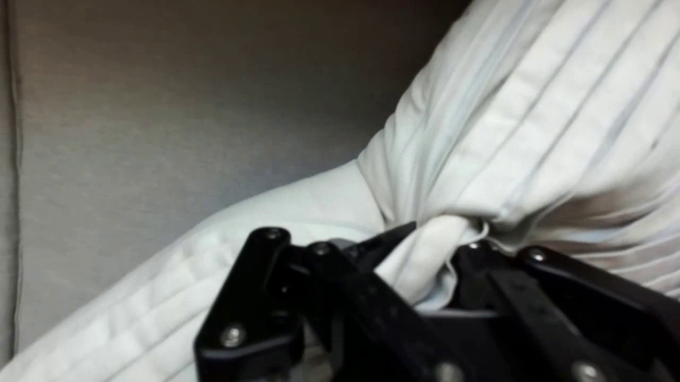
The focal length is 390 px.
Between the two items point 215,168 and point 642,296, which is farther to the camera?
point 215,168

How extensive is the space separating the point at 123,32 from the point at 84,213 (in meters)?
0.164

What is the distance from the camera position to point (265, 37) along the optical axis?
33.2cm

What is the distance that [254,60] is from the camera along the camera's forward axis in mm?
334

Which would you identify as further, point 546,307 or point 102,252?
point 102,252

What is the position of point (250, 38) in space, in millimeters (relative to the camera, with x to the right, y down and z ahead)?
(-79, -129, 330)

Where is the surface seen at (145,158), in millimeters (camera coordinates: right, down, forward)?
(-176, -29, 346)

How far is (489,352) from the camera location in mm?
84

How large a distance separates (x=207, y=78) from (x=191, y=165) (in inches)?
3.03

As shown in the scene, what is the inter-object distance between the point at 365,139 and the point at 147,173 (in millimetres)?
197

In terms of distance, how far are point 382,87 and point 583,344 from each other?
0.291 meters

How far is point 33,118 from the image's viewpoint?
13.41 inches

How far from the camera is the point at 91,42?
0.329 m

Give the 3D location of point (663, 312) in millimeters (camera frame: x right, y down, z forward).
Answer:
(78, 30, 95)

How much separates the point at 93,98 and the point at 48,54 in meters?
0.050

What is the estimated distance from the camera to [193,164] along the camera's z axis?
1.138 ft

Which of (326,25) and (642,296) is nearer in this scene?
(642,296)

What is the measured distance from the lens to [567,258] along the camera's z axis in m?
0.118

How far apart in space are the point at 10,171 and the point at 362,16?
340mm

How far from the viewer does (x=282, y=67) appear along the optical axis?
338 mm

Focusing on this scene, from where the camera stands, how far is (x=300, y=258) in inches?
4.65
